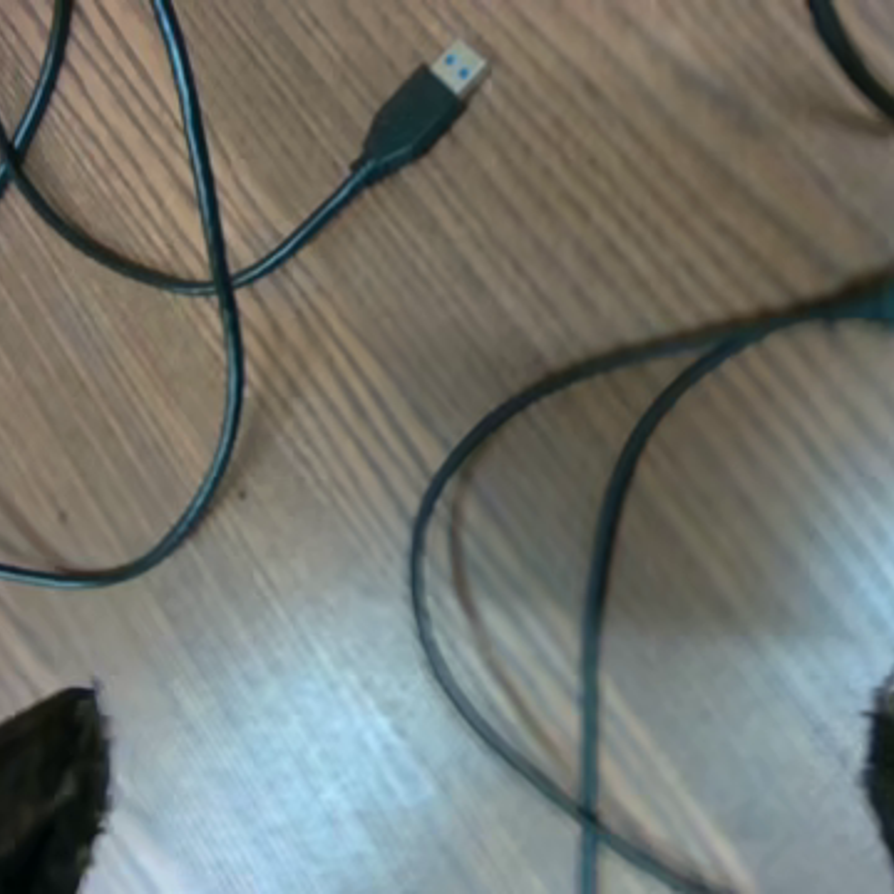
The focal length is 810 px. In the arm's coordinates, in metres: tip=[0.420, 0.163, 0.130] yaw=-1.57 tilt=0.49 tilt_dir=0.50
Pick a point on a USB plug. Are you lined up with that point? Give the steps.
USB plug: at (423, 110)
Spot straight below the gripper: (608, 556)
Offset right in the picture ~ -0.054 m
Offset up in the picture ~ 0.125 m
Picture right, in the arm's axes = (cos(yaw), sin(yaw)) = (cos(-1.57), sin(-1.57)) = (0.001, -1.000)
Picture up, in the arm's axes = (-sin(yaw), cos(yaw)) = (1.000, 0.001)
Move = offset right * picture right + offset up * picture up = -0.054 * (0.001, -1.000) + 0.125 * (1.000, 0.001) = (0.125, 0.054) m
New position = tip + move = (0.420, 0.163) + (0.125, 0.054) = (0.545, 0.217) m
Distance to move = sqrt(0.125**2 + 0.054**2) = 0.136 m
Lined up (within 0.02 m)? 0.136 >= 0.02, so no
